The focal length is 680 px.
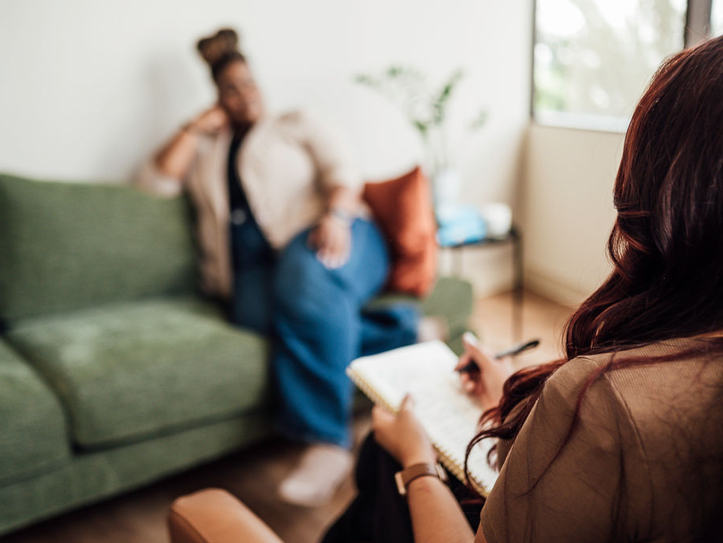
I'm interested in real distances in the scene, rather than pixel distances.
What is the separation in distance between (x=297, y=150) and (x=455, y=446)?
1.42m

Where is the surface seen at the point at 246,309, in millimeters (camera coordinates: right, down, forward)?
(-343, 114, 2032)

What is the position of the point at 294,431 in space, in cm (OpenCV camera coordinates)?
(-19, 44, 188)

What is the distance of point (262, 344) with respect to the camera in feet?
6.22

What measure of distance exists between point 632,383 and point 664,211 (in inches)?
6.6

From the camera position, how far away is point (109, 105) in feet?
7.76

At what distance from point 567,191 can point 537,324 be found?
0.62 meters

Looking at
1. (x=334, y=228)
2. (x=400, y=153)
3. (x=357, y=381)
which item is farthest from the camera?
(x=400, y=153)

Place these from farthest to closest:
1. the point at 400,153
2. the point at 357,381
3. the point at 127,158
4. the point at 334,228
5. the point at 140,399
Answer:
the point at 400,153, the point at 127,158, the point at 334,228, the point at 140,399, the point at 357,381

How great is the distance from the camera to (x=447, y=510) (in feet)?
2.94

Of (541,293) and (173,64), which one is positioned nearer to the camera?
(173,64)

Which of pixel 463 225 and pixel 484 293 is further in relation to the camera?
pixel 484 293

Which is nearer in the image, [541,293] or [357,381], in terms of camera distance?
[357,381]

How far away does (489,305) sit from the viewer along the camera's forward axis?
329cm

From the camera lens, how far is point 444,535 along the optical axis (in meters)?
0.85

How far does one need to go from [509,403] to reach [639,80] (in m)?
2.47

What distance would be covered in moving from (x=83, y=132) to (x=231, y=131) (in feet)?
1.68

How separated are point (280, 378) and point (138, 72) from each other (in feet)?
4.10

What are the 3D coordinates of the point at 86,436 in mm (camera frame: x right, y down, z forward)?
(-661, 396, 1630)

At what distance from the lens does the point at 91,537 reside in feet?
5.67

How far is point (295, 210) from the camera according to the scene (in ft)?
7.34

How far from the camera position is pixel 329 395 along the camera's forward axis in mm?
1887

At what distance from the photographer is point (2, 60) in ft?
7.09
